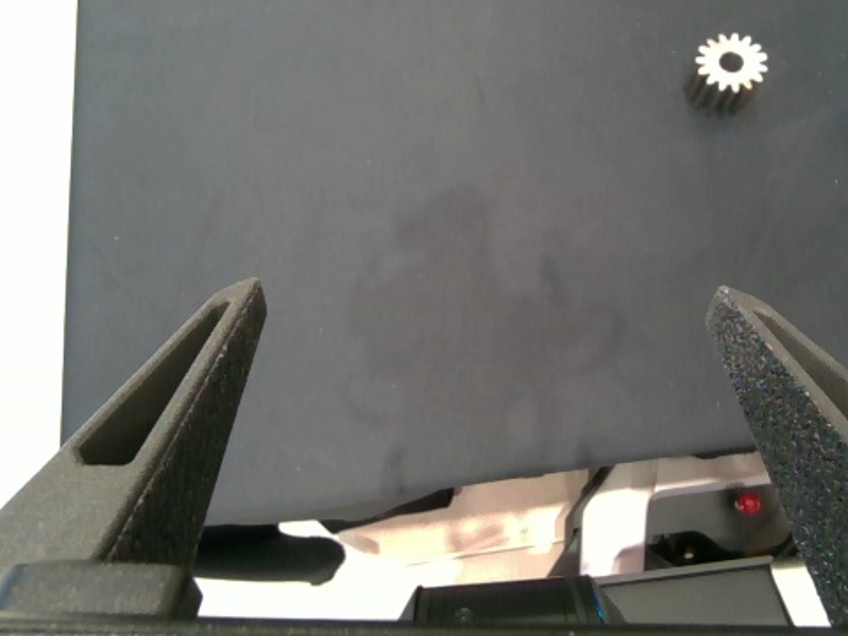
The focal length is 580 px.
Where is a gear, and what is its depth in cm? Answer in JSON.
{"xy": [732, 59], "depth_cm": 35.9}
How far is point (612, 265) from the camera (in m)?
0.353
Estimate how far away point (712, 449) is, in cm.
32.7
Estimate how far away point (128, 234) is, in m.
0.381
